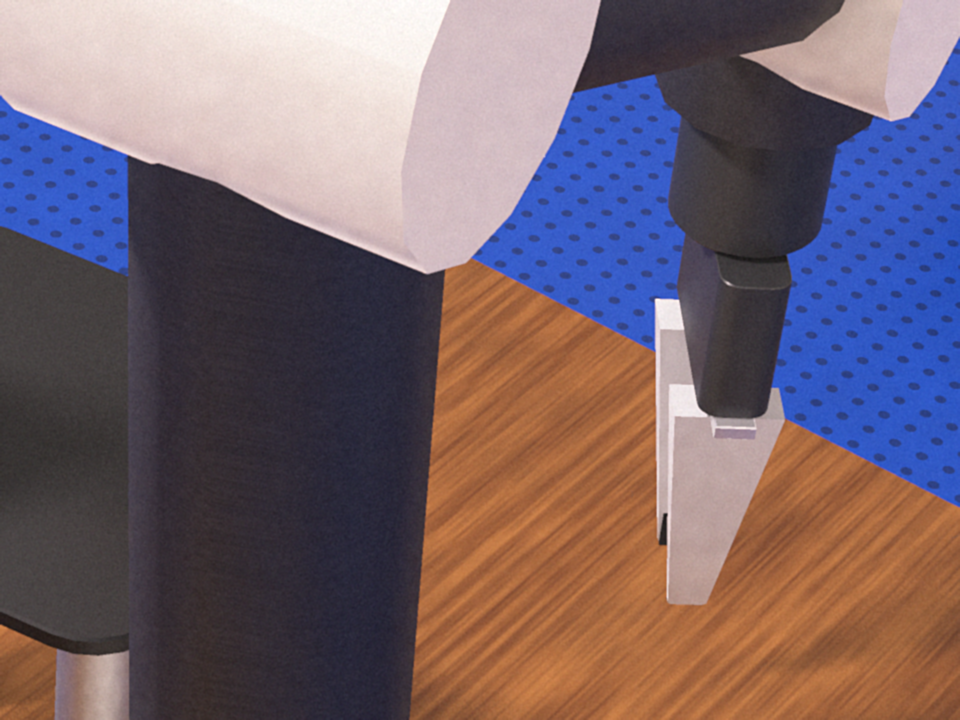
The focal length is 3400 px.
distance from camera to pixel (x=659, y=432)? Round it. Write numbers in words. one hundred thirty-seven centimetres
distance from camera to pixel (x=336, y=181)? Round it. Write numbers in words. seventy-eight centimetres
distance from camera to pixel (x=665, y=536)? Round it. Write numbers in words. one hundred forty-one centimetres
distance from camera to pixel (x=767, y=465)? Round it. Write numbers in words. one hundred fifty-nine centimetres
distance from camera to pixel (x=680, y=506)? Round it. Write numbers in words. one hundred thirty-four centimetres
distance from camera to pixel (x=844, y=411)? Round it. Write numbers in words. two hundred ninety-four centimetres
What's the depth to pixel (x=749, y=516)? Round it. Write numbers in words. one hundred fifty-six centimetres
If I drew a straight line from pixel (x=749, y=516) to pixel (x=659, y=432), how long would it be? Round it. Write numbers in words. twenty centimetres
